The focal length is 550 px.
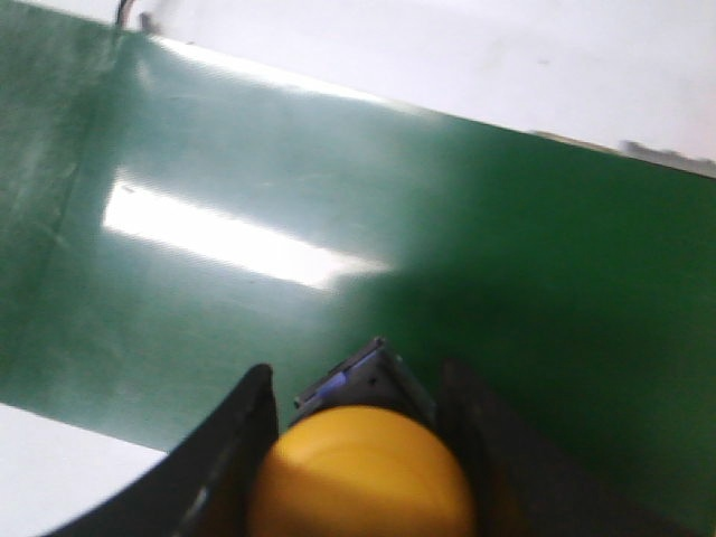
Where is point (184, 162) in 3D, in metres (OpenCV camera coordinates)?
(-0.065, -0.035, 0.210)

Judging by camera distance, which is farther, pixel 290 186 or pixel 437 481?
pixel 290 186

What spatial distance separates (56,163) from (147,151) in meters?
0.04

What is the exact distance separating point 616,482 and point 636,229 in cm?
9.0

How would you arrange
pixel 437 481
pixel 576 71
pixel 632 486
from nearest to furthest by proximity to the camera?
pixel 437 481, pixel 632 486, pixel 576 71

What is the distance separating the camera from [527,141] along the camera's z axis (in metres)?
0.20

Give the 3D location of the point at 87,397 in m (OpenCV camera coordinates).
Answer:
(-0.100, 0.053, 0.209)

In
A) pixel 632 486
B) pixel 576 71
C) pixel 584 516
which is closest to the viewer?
pixel 584 516

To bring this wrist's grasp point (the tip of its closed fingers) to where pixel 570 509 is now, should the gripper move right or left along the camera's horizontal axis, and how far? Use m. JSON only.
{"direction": "right", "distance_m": 0.022}

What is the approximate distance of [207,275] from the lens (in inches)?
8.20

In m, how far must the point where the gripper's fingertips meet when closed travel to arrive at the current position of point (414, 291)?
0.09

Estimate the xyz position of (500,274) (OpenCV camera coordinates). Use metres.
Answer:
(0.054, 0.007, 0.202)

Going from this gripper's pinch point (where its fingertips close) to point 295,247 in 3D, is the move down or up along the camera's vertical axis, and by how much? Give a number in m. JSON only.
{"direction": "up", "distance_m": 0.035}

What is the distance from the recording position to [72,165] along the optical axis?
21.3 cm

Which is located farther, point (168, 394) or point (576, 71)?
point (576, 71)

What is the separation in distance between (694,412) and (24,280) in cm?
25.2

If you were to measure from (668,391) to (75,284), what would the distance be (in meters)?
0.22

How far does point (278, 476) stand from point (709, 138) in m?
0.27

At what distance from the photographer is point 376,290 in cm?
20.4

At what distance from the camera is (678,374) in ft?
0.65

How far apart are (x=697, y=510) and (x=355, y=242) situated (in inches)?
6.09

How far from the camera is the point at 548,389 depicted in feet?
0.66

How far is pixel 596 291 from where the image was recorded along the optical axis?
0.658ft

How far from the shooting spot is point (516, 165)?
203mm

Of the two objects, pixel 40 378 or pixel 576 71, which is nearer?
pixel 40 378

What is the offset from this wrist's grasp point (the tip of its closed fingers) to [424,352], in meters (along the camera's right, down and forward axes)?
(0.023, 0.004, 0.086)

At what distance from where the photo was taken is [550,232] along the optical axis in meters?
0.20
